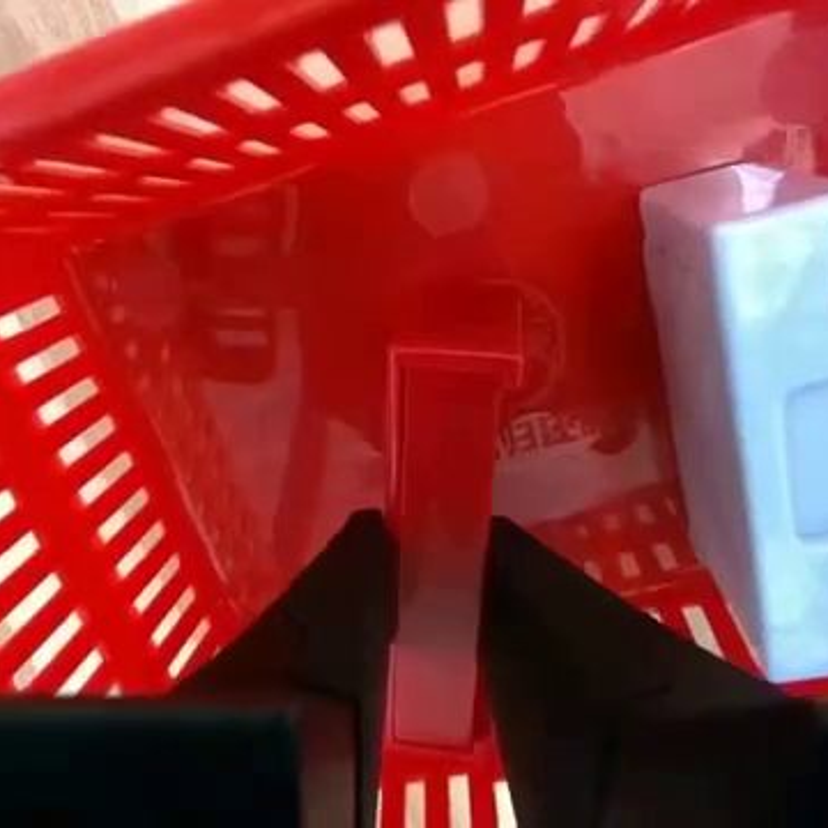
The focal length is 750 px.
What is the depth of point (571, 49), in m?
0.096
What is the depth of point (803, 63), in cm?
10.1
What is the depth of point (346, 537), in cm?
9.7
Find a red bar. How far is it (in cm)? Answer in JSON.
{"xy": [438, 541], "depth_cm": 9.3}
